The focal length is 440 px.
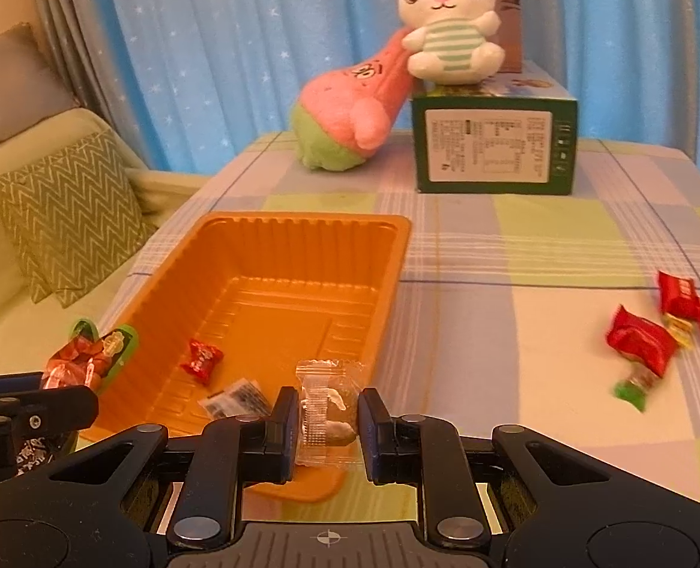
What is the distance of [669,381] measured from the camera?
0.298 metres

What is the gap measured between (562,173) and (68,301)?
1.176 meters

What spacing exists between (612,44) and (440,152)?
1.673 feet

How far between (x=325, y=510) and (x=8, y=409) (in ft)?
0.681

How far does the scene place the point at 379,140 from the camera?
561mm

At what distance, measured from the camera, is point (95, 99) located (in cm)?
127.1

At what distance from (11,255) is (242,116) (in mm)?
788

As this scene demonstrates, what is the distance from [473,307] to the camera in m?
0.398

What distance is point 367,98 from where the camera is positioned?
58.6 centimetres

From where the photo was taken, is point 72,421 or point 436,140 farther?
point 436,140

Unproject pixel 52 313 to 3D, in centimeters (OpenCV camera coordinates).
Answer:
(-80.2, 7.8, 102.4)

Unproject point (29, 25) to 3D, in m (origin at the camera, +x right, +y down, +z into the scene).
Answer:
(-1.130, -0.943, 1.103)

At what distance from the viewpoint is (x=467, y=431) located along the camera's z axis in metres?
0.302

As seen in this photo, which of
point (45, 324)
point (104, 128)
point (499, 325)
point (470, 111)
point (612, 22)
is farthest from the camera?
point (104, 128)

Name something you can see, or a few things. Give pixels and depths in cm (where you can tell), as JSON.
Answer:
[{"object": "green box", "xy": [494, 140], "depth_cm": 50.8}, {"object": "pink plush", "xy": [352, 116], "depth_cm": 57.7}, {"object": "red candy", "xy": [203, 360], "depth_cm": 35.8}, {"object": "small clear-wrapped snack", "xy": [326, 410]}, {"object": "small black-and-white packet", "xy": [236, 397], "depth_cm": 32.0}, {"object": "checked tablecloth", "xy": [508, 331], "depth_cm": 37.0}]

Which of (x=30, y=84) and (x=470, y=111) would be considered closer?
(x=470, y=111)

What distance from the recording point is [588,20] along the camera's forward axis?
645mm

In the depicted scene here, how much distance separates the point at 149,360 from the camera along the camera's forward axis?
13.80 inches
